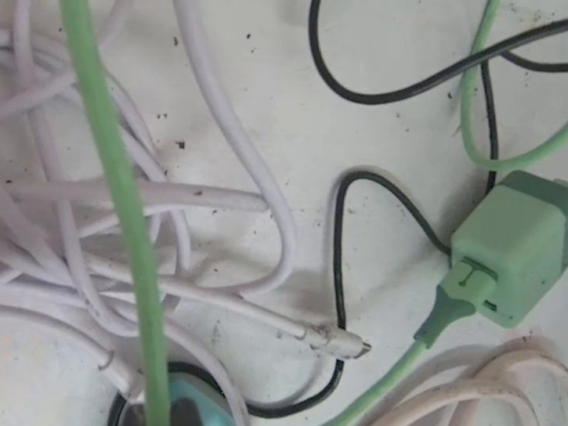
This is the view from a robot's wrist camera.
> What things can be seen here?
White, green, black and beige cables, a green boxy connector, white cable ends, and part of a blue-green object.
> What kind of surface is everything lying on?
A white surface with dark specks.
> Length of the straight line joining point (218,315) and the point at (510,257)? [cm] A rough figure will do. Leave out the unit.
11
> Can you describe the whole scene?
Several cables lie loosely across a dirty, pale surface, with a tangle of whitish ones on the left. A boxy green connector sits on the right with a green cord plugged into it, and a thin black cord winds through the middle. Part of a blue-green object shows at the bottom edge, and a loop of pinkish-beige cable is in the lower right corner.
